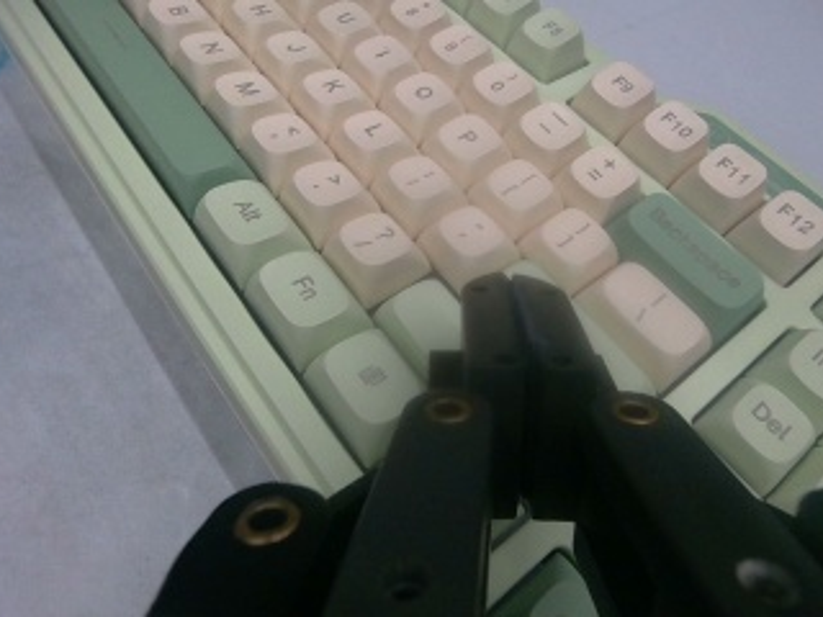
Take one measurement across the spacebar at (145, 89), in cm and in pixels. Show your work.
Real size ≈ 1.6 cm
Opposite edges: (117, 111), (171, 71)
Apparent size = √((171 - 117)² + (111 - 71)²) = 67 px
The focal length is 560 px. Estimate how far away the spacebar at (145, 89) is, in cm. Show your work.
Distance = focal length × real size / apparent size = 560 × 1.6 / 67 = 13.4 cm
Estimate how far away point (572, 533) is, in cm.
8.2
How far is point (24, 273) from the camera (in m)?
0.13
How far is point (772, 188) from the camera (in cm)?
13.6
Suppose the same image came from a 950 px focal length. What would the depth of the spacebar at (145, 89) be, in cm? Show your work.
Distance = focal length × real size / apparent size = 950 × 1.6 / 67 = 22.7 cm
